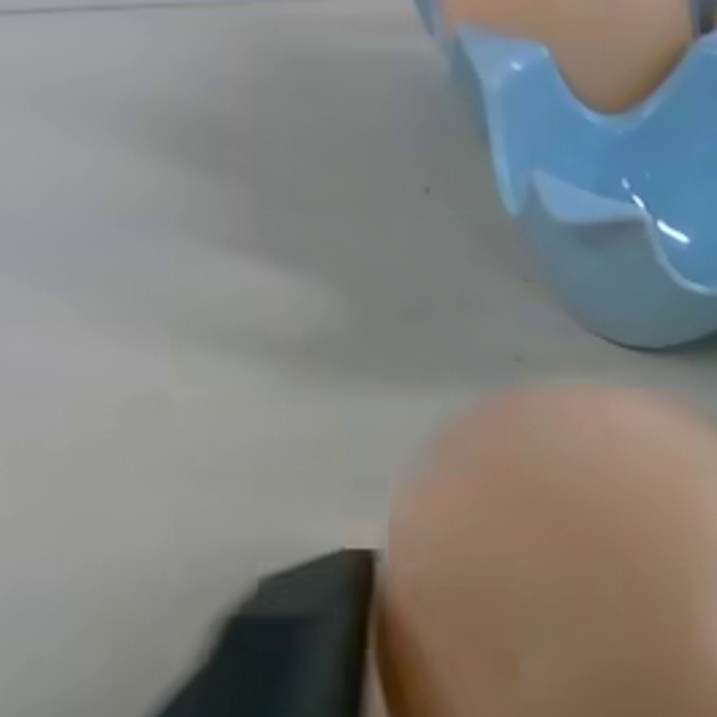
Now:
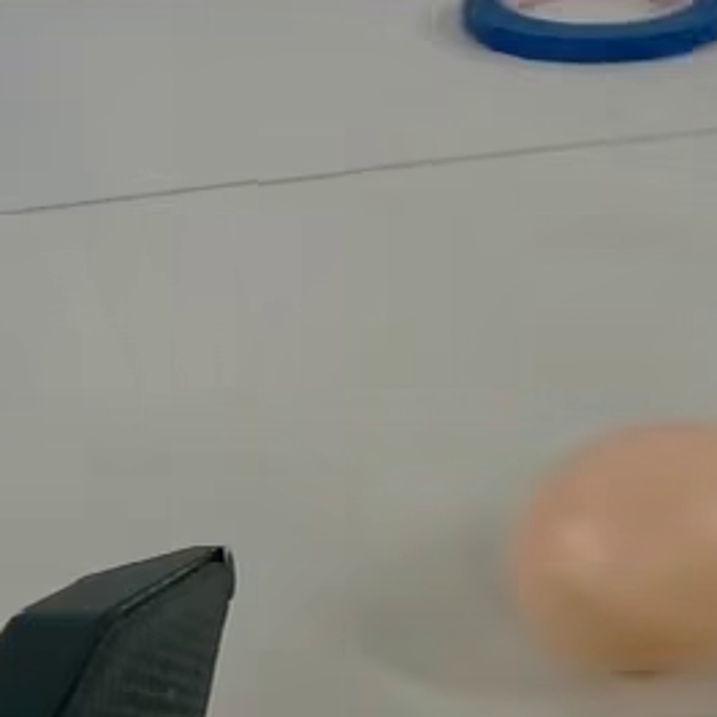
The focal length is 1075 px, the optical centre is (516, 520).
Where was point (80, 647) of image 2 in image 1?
on the gripper
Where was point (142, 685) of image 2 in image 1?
on the gripper
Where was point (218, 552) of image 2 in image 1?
on the gripper
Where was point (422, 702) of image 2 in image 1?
out of view
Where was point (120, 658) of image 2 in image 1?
on the gripper
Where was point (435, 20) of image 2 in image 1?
out of view
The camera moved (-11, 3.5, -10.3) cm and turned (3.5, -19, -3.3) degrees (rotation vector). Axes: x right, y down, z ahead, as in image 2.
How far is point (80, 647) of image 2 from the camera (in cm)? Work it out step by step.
Same point in image 1: it moves with the camera, so can't triangulate
Depth ~ 7.2 cm
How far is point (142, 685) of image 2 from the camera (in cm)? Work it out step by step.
Same point in image 1: it moves with the camera, so can't triangulate
Depth ~ 7.9 cm
